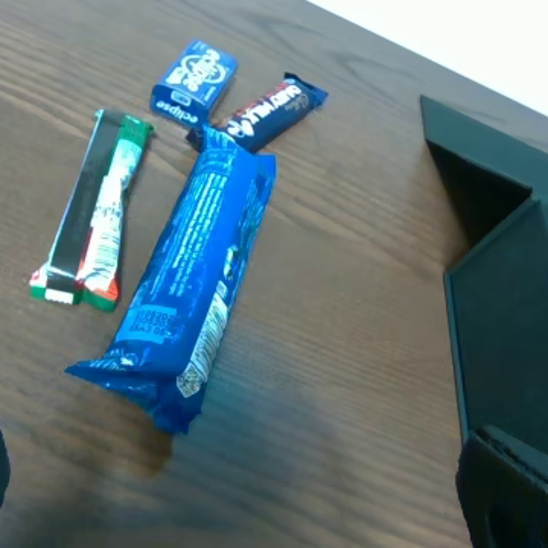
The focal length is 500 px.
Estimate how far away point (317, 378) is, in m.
0.26
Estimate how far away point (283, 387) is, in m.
0.24
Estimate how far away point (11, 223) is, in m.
0.25
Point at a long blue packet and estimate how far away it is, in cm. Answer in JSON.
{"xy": [152, 367], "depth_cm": 18.6}
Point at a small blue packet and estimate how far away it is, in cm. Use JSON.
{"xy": [186, 93], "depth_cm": 32.3}
